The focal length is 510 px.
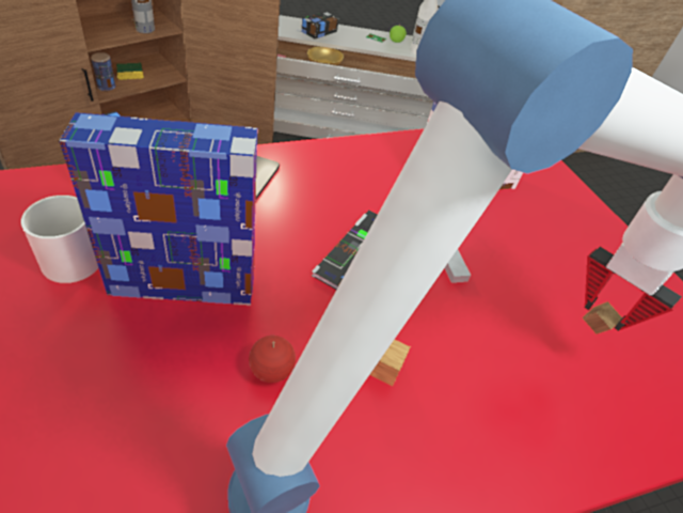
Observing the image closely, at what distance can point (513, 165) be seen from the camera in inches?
10.01

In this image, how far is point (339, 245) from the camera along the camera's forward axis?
2.811 feet

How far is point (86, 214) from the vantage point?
2.020 ft

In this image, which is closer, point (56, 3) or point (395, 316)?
point (395, 316)

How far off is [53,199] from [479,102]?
0.687 m

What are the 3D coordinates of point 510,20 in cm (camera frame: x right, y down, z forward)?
(7.6, -10.6, 23.7)

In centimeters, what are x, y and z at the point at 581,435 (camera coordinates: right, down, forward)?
(31.2, 23.4, 69.6)

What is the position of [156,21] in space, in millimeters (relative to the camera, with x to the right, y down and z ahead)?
(-699, -884, 1882)

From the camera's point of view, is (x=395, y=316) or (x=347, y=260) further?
(x=347, y=260)

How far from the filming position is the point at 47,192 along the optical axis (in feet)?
2.821

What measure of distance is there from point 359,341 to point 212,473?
346 mm

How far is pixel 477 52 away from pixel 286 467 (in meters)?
0.370

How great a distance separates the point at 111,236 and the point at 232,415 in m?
0.278

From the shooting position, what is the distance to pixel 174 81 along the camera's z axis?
1974 millimetres

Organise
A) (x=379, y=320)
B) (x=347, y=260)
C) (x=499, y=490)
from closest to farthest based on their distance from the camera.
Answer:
1. (x=379, y=320)
2. (x=499, y=490)
3. (x=347, y=260)

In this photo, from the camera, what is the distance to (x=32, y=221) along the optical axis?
28.11 inches

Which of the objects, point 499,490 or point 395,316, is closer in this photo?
point 395,316

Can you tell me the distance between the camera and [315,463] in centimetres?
61.5

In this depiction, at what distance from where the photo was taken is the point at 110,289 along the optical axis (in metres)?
0.722

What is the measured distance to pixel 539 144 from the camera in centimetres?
25.3

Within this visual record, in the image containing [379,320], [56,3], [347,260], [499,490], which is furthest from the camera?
[56,3]

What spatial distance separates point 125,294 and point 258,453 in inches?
15.00

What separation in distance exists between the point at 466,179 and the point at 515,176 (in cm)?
80.7
